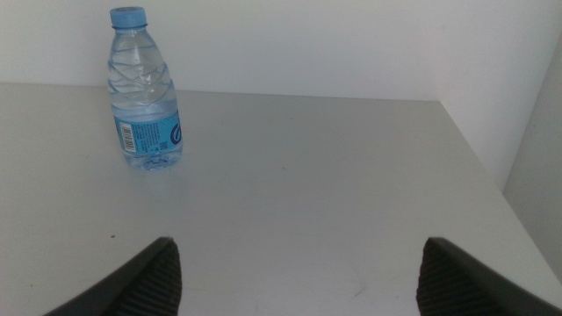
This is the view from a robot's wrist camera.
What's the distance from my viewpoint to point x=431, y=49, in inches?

23.0 in.

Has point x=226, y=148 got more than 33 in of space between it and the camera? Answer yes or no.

No.

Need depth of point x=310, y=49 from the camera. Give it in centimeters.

59.6 cm.

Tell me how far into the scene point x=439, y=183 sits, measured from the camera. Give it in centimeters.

42.1 cm.

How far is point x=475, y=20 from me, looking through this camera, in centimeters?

56.1 cm.

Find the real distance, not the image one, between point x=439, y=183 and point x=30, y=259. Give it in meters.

0.386 m.

